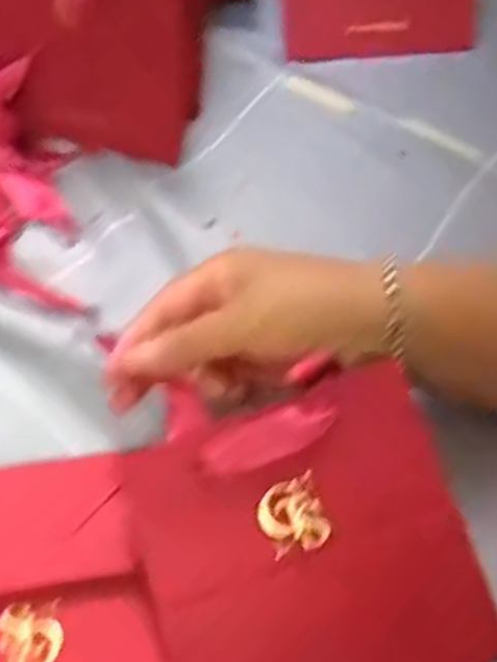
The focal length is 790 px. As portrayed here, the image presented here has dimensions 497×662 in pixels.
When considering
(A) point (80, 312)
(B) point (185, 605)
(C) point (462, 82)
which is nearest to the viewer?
(B) point (185, 605)

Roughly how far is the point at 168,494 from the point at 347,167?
0.899ft

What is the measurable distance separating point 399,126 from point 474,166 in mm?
58

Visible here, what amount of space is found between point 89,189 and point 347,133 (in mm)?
179

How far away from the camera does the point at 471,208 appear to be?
1.678ft

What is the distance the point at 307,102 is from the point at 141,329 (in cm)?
24.2

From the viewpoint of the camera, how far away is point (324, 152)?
1.772 ft

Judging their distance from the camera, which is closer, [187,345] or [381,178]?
[187,345]

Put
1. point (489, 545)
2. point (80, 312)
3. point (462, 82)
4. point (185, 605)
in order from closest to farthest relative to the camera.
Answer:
1. point (185, 605)
2. point (489, 545)
3. point (80, 312)
4. point (462, 82)

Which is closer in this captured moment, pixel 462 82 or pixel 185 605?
pixel 185 605

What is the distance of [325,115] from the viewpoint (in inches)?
21.32

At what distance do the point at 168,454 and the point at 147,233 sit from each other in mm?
182

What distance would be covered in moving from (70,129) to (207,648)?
354mm

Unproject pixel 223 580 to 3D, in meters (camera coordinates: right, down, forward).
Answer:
(-0.011, 0.112, 0.364)

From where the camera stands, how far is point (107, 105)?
535mm

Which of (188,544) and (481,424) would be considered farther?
(481,424)

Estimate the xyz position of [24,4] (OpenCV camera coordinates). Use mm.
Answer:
(-143, -209, 504)

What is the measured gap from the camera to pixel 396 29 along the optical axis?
573mm

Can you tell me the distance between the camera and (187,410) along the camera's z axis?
0.38 metres

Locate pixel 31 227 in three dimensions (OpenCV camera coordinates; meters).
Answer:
(-0.140, -0.067, 0.518)

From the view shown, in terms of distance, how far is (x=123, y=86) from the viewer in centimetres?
52.5

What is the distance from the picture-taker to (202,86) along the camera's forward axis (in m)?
0.57

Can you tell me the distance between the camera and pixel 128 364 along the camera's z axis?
0.38m
